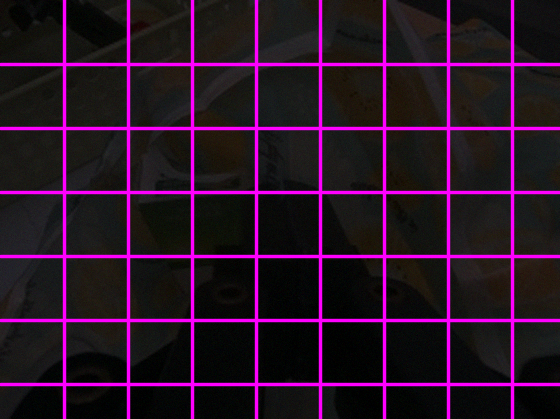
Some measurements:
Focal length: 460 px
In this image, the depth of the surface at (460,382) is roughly 5.7 centimetres.
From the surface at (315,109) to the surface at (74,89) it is 19.3 centimetres.
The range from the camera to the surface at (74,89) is 28.0 centimetres.
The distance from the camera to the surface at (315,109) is 15.9 centimetres.
